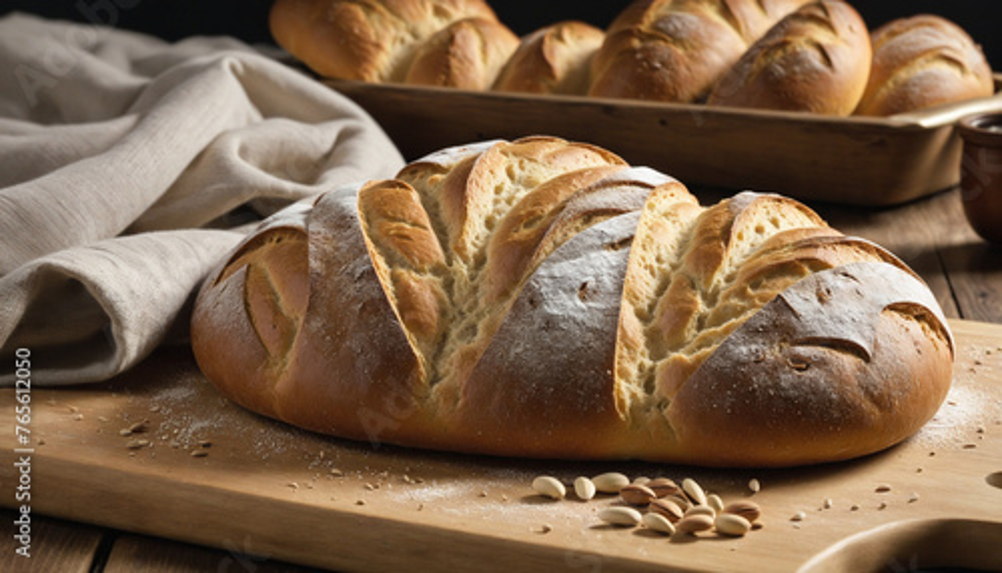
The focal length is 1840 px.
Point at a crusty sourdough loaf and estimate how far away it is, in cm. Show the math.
Location: (572, 317)
Edge pixels: (205, 293), (950, 341)
Apparent size = √((950 - 205)² + (341 - 293)²) = 747 px
Physical size ≈ 28.5 cm
Distance = focal length · physical size / apparent size = 1840 · 28.5 / 747 = 70.2 cm
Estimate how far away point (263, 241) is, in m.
0.77
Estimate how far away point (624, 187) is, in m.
0.74
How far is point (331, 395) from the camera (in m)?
0.70
